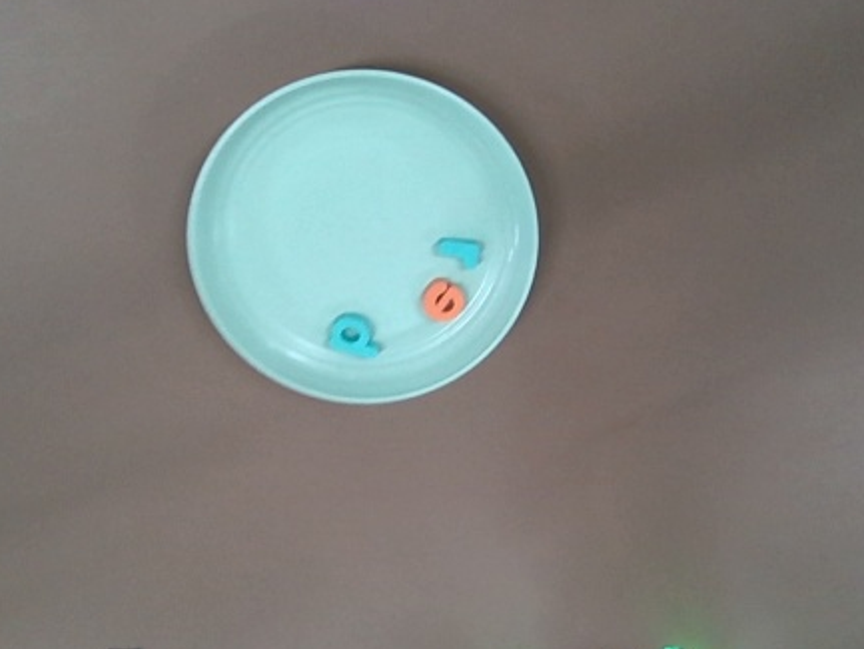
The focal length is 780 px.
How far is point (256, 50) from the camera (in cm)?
40.4
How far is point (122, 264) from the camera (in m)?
0.46
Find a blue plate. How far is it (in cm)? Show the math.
Location: (360, 188)
Edge pixels: (188, 236), (537, 236)
Apparent size = 537 - 188 = 349 px
True size ≈ 19.7 cm
Depth = focal length · true size / apparent size = 780 · 19.7 / 349 = 44.0 cm
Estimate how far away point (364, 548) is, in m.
0.58
